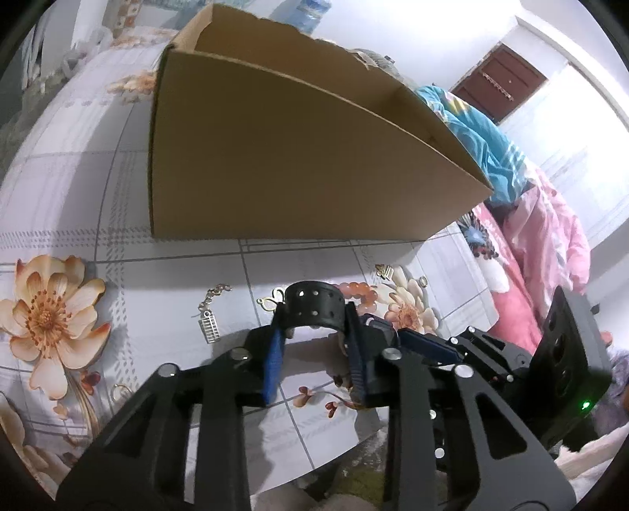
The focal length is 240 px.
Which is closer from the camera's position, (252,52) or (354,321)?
(354,321)

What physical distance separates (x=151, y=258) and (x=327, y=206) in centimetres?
11.4

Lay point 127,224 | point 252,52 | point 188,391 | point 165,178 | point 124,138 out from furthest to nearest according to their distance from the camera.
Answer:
point 252,52 > point 124,138 > point 127,224 > point 165,178 > point 188,391

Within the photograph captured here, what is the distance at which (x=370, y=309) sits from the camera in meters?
0.18

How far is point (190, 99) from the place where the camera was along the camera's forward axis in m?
0.06

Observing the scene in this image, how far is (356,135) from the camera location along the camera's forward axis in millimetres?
97

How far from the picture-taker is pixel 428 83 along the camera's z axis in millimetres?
2128

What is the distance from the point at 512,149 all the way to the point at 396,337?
0.85 m

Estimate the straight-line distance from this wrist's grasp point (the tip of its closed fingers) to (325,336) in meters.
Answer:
0.04

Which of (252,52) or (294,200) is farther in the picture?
(252,52)

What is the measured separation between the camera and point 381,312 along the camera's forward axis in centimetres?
19.4

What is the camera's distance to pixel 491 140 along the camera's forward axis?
607 millimetres

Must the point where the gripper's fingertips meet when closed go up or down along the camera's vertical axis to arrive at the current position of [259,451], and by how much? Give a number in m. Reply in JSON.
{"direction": "down", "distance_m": 0.077}

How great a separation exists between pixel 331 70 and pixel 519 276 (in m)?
0.57

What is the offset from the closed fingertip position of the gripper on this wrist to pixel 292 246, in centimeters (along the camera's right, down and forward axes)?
(-1.8, -3.8, 4.9)

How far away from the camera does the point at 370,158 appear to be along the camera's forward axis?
0.377ft

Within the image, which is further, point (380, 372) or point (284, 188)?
point (284, 188)

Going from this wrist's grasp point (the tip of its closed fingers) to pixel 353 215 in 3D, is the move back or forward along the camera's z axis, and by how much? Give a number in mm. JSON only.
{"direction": "forward", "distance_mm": 40}

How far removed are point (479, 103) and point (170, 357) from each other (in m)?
3.33

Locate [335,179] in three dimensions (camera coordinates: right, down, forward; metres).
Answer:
(0.010, -0.038, 0.125)

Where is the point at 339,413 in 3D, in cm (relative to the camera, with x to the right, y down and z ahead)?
(1.5, 10.7, 13.1)

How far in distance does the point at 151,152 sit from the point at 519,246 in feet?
2.48

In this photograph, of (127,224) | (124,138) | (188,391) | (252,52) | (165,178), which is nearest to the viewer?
(188,391)

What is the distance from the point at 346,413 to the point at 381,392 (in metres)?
0.10

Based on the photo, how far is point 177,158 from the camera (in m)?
0.08

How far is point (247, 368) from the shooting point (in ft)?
0.23

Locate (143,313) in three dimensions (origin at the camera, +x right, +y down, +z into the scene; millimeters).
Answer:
(-94, 35, 103)
